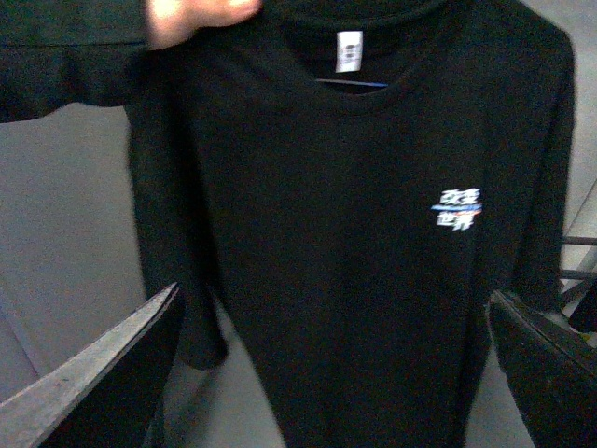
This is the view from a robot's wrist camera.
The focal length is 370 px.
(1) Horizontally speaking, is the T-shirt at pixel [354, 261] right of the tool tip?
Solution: Yes.
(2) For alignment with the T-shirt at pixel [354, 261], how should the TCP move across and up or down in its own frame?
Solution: Right 4.7cm, then down 14.7cm.
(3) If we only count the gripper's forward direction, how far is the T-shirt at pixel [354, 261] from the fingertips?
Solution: Approx. 22.7cm.
